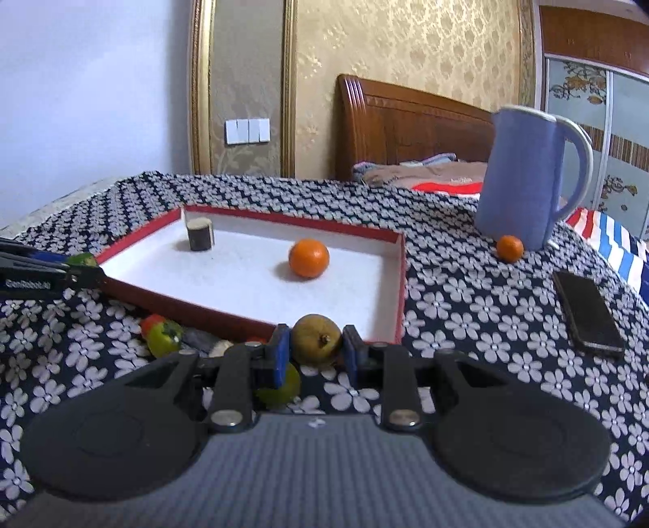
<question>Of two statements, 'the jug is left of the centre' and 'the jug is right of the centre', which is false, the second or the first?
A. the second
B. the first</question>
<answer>B</answer>
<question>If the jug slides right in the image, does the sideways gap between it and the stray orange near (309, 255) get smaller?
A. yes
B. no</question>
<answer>B</answer>
